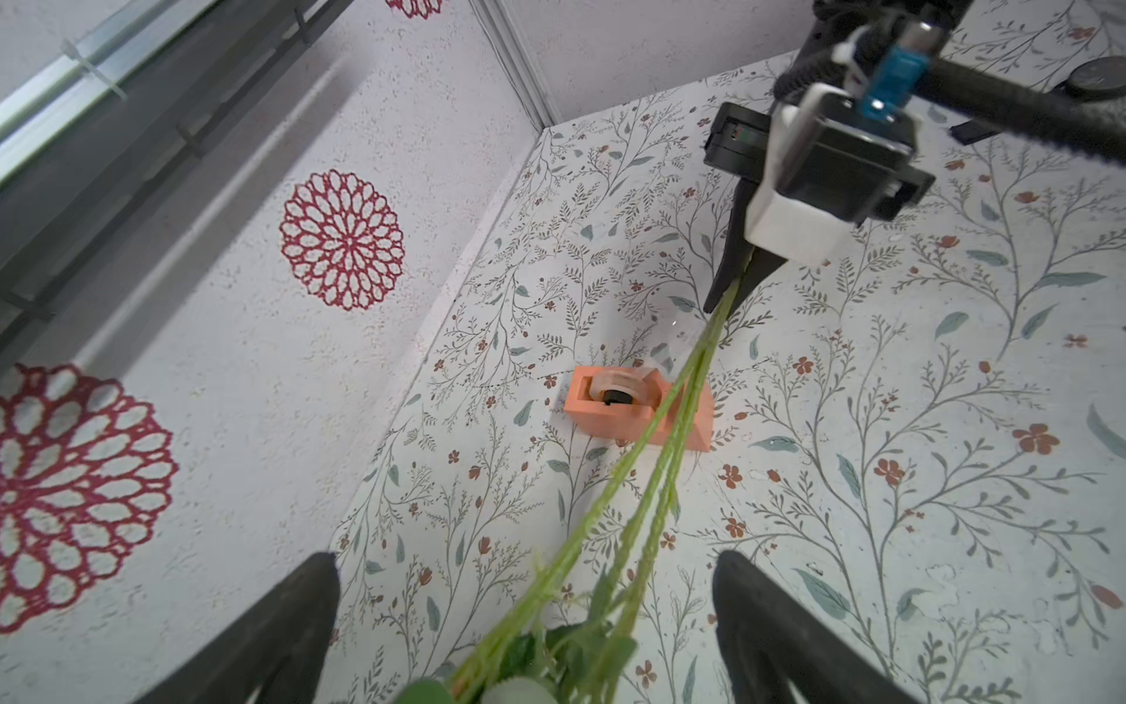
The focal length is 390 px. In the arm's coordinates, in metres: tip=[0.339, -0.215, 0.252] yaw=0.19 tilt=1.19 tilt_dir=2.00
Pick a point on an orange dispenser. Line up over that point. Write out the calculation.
Orange dispenser: at (616, 421)
Going straight down, the gripper lands at: (727, 634)
Gap right in the image ≈ -0.042 m
Gap up in the image ≈ 0.141 m
Image right, in the arm's axes = (cos(yaw), sin(yaw)) = (cos(0.19), sin(0.19)) = (0.982, 0.189)
Image up, in the arm's axes = (-sin(yaw), cos(yaw)) = (-0.189, 0.982)
Move = gap right × image right + gap up × image up = -0.042 × (0.982, 0.189) + 0.141 × (-0.189, 0.982) = (-0.068, 0.131) m
Goal = tip + move = (0.339, -0.215) + (-0.068, 0.131) = (0.271, -0.084) m
Length of the move = √((-0.068)² + 0.131²) = 0.148 m
Lined up already (within 0.02 m)? 0.148 ≥ 0.02, so no
